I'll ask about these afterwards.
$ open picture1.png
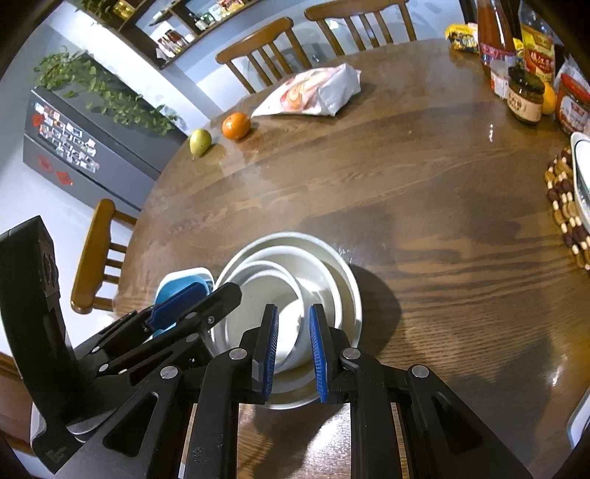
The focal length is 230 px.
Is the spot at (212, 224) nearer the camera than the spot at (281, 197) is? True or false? False.
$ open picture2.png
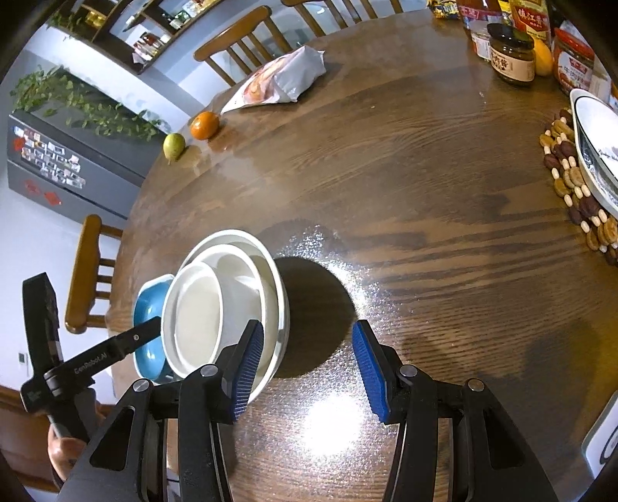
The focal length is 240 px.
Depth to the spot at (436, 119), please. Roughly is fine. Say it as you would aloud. Eighteen centimetres.
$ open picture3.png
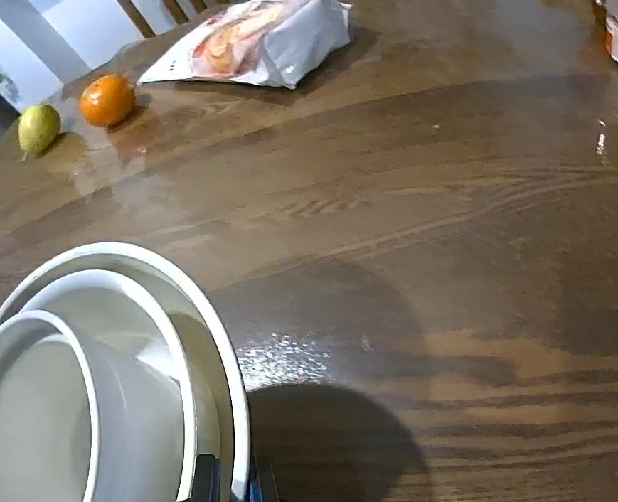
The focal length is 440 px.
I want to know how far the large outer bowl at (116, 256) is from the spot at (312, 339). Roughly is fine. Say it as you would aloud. Twelve centimetres.
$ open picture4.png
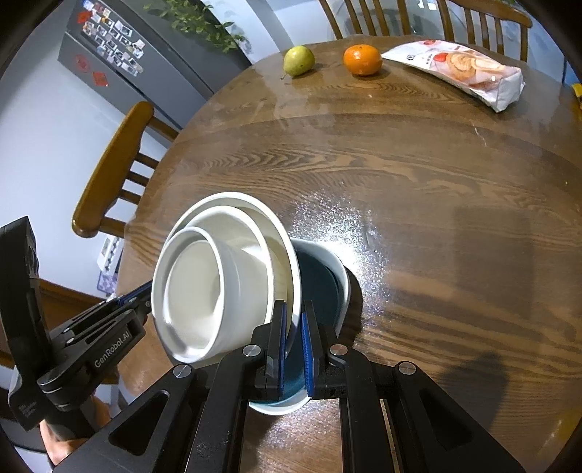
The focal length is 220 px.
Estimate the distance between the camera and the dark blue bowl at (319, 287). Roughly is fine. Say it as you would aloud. Sixteen centimetres.
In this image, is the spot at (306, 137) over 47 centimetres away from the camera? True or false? False.
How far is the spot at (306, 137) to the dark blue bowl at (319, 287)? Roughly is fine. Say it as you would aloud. Twenty centimetres.
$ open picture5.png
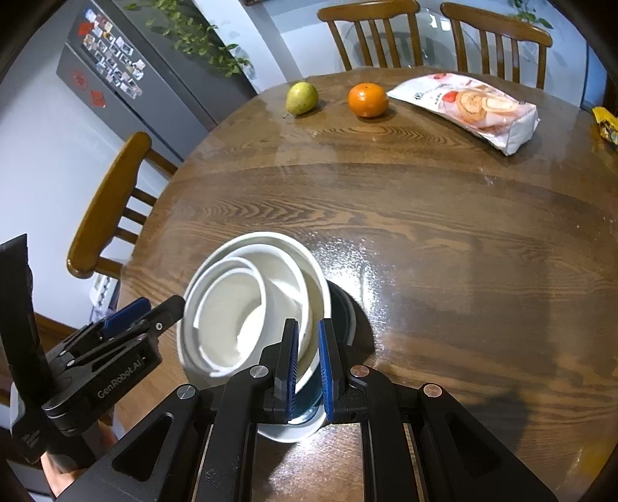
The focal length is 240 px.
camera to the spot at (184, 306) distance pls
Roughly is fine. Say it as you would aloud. Seventeen centimetres.
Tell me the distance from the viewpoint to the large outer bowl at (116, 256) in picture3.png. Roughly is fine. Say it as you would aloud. Fourteen centimetres.
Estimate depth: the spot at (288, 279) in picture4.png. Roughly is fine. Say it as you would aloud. Twelve centimetres.
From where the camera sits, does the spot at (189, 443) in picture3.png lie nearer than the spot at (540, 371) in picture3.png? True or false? True.
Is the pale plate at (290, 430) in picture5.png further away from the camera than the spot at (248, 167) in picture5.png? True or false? False.
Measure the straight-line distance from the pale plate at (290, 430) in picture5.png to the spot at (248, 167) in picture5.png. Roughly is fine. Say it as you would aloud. Thirty-six centimetres.
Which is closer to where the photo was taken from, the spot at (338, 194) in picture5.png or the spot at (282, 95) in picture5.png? The spot at (338, 194) in picture5.png.
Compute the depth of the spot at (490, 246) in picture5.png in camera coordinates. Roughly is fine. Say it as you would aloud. Eighteen centimetres.
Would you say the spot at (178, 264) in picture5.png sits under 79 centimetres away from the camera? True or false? True.
